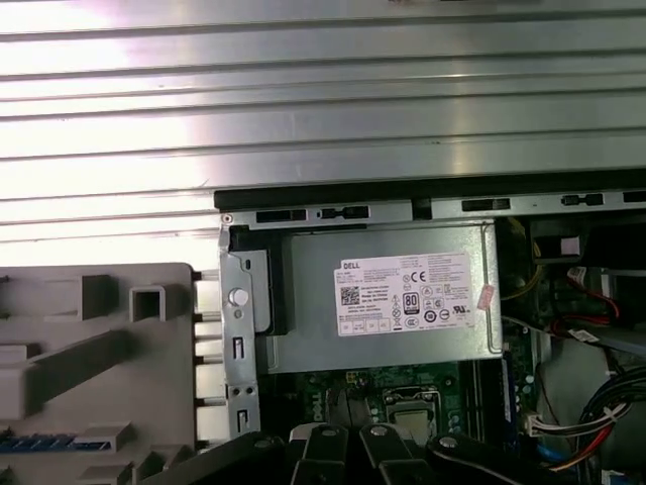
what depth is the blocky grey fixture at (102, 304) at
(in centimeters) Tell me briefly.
About 36.1 centimetres from the camera.
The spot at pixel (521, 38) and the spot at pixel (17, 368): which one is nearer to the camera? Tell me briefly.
The spot at pixel (17, 368) is in front.
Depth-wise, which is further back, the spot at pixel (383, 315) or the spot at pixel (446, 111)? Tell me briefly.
The spot at pixel (446, 111) is the farther one.
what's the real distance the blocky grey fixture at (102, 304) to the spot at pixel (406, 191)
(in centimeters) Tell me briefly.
Close to 29.6 centimetres.
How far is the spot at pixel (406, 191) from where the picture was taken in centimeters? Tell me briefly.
The depth is 21.6 centimetres.
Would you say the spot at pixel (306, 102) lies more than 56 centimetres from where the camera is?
No
